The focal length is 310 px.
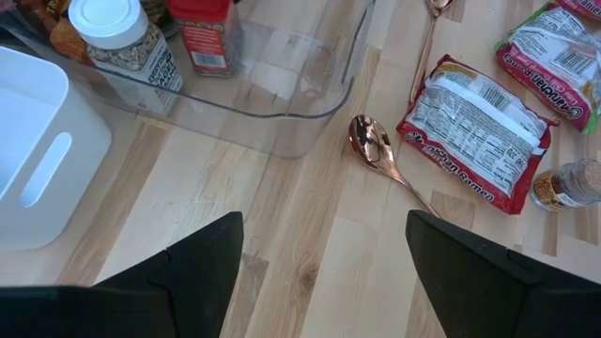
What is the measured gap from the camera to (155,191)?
0.276 m

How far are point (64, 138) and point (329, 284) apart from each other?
24.3 centimetres

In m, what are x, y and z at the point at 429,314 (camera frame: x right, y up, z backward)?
(0.112, -0.126, -0.267)

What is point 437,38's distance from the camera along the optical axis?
36.7cm

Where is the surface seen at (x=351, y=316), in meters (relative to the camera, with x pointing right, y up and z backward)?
(0.042, -0.124, -0.260)

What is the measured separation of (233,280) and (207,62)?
10.01 inches

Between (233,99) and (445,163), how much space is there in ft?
0.731

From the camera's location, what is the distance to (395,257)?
280mm

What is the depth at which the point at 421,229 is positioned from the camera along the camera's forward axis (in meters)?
0.097

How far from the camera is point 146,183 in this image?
278 millimetres

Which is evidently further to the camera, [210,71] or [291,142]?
[210,71]

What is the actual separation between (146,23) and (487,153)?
1.001 ft

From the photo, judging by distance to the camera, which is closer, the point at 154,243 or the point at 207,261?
the point at 207,261

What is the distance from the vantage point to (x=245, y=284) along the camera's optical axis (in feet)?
0.852

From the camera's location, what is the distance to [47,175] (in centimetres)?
23.0

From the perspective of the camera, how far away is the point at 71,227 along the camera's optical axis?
26.0 cm
